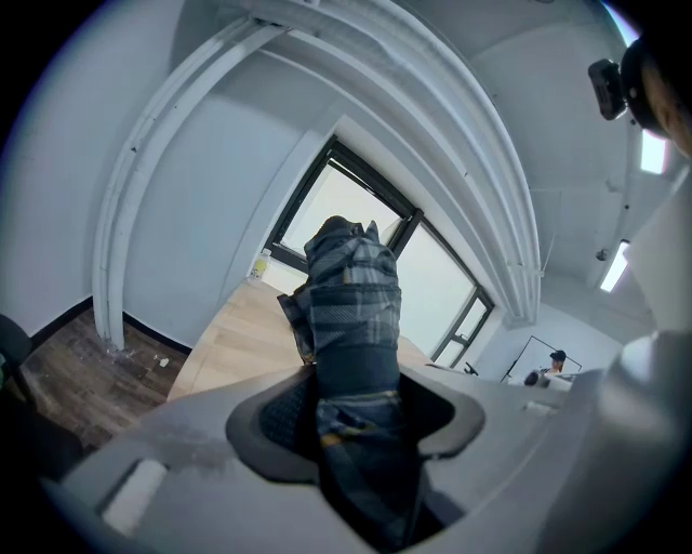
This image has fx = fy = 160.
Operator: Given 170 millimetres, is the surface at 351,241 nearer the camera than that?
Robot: Yes.
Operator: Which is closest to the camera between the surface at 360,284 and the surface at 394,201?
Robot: The surface at 360,284.
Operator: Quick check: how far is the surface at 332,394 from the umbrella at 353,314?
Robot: 46 millimetres.
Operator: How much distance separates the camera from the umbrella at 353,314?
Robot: 82 millimetres.
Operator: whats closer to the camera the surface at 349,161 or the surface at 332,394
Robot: The surface at 332,394.
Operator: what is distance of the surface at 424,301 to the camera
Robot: 1697 millimetres.
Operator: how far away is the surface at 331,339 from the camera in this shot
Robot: 84 millimetres.
